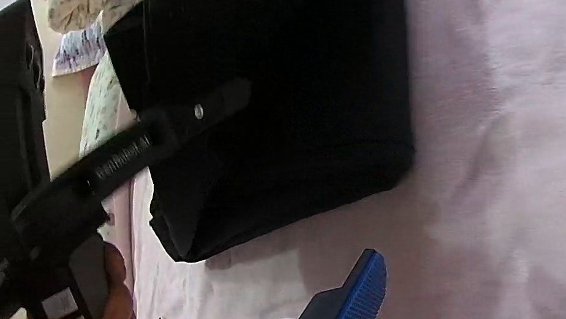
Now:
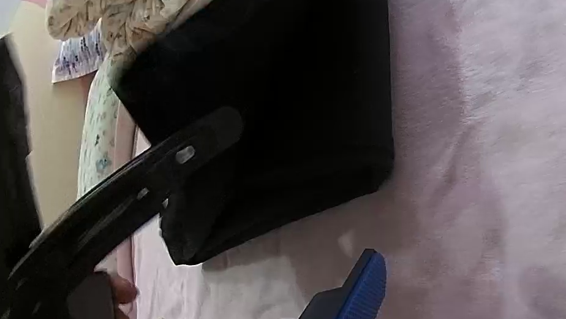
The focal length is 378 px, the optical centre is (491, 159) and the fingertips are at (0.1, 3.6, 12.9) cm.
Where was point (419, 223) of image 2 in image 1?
[440, 221]
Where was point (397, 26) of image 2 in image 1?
[414, 17]
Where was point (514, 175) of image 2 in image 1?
[542, 172]
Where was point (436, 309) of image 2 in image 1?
[458, 311]
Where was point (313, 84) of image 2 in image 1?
[326, 74]
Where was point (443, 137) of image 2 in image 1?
[466, 131]
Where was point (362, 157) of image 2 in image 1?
[376, 151]
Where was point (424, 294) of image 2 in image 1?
[446, 295]
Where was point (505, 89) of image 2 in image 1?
[532, 83]
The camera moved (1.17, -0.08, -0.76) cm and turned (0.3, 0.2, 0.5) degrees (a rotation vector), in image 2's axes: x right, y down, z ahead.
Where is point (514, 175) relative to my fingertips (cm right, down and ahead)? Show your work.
In image 1: (542, 172)
Lens distortion: small
Without the rotation = (542, 172) rotated by (-0.3, -0.2, -0.5) degrees = (541, 174)
Parallax in x = 541 - 514 = 27 px
Pixels from centre = 541 - 491 = 50 px
Depth = (focal length · move right - pixels from centre · move ahead) / parallax = (378 · 1.17 - 50 · (-0.76)) / 27 = (442.26 - (-38)) / 27 = 480.26 / 27 = 17.8 cm
Right of the camera = (x - centre x) · depth / focal length = (514 - 491) · 17.8 / 378 = 1.1 cm
Down from the camera = (y - centre y) · depth / focal length = (175 - 159) · 17.8 / 378 = 0.8 cm
Offset = (right, down, depth) - fingertips = (1.1, 0.8, 17.8) - (0.1, 3.6, 12.9) = (1.0, -2.8, 4.9) cm
Between the fingers? no
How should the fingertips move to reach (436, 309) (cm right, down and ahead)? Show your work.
In image 1: (458, 311)
Lens distortion: too large to triangulate
Depth by eye ≈ 17.9 cm
Right of the camera ≈ -2.8 cm
Down from the camera ≈ 7.6 cm
Offset = (right, down, depth) - fingertips = (-2.8, 7.6, 17.9) - (0.1, 3.6, 12.9) = (-2.9, 4.0, 5.0) cm
Between the fingers? no
